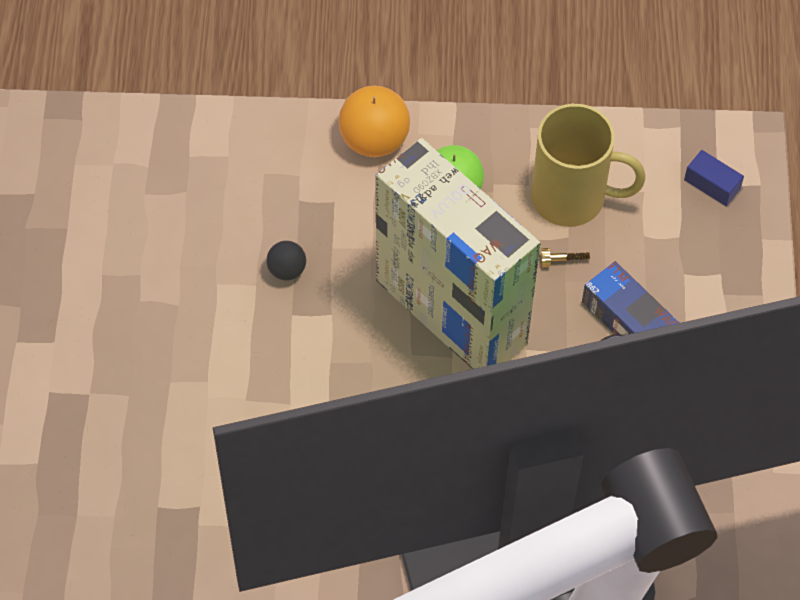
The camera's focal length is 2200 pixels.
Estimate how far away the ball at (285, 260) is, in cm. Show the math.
Physical size ≈ 3.9 cm
Opposite edges: (266, 260), (305, 260)
Size in the image = 305 - 266 = 39 px
Distance from the camera = focal length * physical size / size in the image = 2200 * 3.9 / 39 = 220.0 cm
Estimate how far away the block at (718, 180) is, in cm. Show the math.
Physical size ≈ 5.6 cm
Opposite edges: (690, 163), (737, 192)
Size in the image = sqrt((737 - 690)^2 + (192 - 163)^2) = 55 px
Distance from the camera = focal length * physical size / size in the image = 2200 * 5.6 / 55 = 224.0 cm
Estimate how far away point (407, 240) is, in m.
2.063
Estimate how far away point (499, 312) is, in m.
2.035
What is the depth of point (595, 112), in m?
2.162
